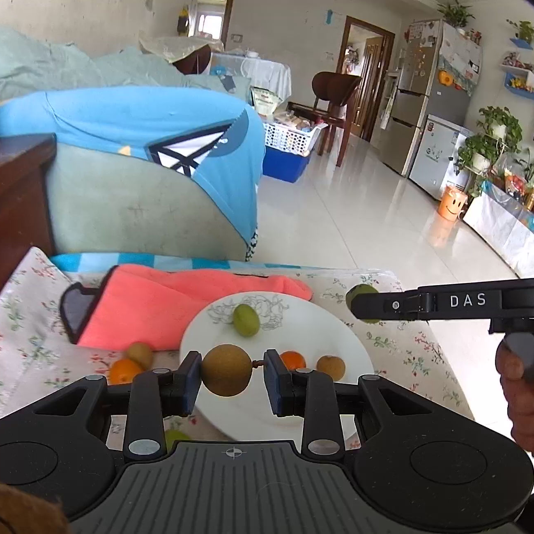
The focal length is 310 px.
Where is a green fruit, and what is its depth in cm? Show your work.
Position in the image: (245, 318)
Opposite edges: (246, 304), (246, 337)
Apparent size = 337 - 304 = 33 px
Physical size ≈ 3.5 cm
Distance = focal length × physical size / apparent size = 310 × 3.5 / 33 = 32.9 cm
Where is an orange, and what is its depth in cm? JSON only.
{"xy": [123, 369], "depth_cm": 25.3}
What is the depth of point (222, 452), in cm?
5.7
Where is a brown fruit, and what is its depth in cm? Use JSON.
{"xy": [226, 369], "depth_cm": 13.5}
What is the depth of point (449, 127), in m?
1.944
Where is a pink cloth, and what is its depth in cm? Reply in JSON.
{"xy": [146, 304], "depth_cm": 31.9}
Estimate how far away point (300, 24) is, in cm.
323.9
